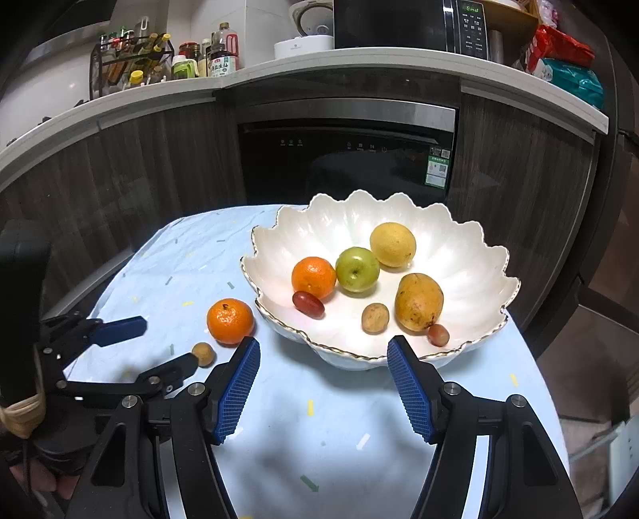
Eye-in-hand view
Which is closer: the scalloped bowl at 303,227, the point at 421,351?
Closer: the point at 421,351
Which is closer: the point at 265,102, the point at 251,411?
Closer: the point at 251,411
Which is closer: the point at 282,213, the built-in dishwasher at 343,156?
Closer: the point at 282,213
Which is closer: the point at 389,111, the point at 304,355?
Closer: the point at 304,355
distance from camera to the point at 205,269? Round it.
I'd estimate 32 cm.
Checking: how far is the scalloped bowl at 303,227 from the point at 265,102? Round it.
Best guess: 46 cm.
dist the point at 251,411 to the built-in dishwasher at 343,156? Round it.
53 cm
